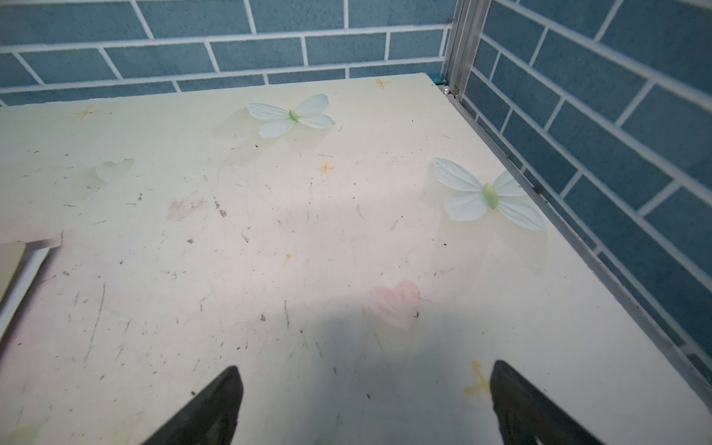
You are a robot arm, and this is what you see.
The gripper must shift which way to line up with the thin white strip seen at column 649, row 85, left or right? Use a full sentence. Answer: Compared with the jaws, the thin white strip seen at column 649, row 85 is off to the right.
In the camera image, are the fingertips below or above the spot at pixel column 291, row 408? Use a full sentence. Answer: The fingertips appear above the spot at pixel column 291, row 408 in the camera image.
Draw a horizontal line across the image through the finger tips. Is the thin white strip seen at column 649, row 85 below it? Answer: No.
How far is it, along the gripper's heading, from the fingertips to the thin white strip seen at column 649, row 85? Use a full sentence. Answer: The remaining forward travel before the fingers are even with the thin white strip seen at column 649, row 85 is 17.6 cm.
